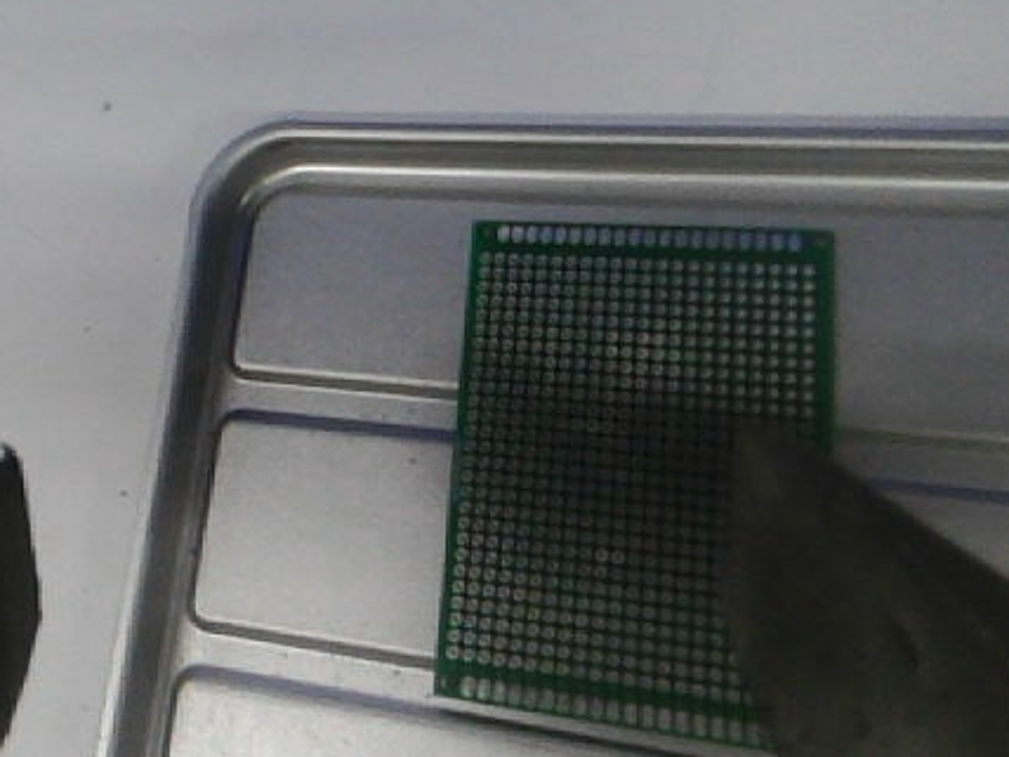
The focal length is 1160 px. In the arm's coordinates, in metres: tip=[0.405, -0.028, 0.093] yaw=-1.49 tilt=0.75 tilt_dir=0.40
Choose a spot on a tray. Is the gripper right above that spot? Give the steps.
Tray: at (272, 677)
Spot straight below the gripper: (528, 573)
Error right in the image ≈ -0.045 m
Error up in the image ≈ -0.016 m
Image right, in the arm's axes = (cos(yaw), sin(yaw)) = (cos(-1.49), sin(-1.49)) = (0.081, -0.997)
Image up, in the arm's axes = (-sin(yaw), cos(yaw)) = (0.997, 0.081)
Move = error right × image right + error up × image up = -0.045 × (0.081, -0.997) + (-0.016) × (0.997, 0.081) = (-0.020, 0.044) m
New position = tip + move = (0.405, -0.028) + (-0.020, 0.044) = (0.385, 0.016) m
Length of the move = √((-0.020)² + 0.044²) = 0.048 m
Lined up (within 0.02 m)? 0.048 ≥ 0.02, so no
